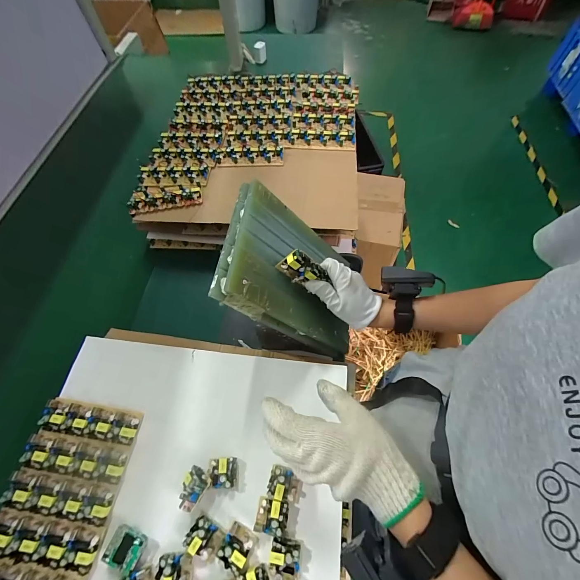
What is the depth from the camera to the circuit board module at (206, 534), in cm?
33.4
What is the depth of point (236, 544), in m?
0.322
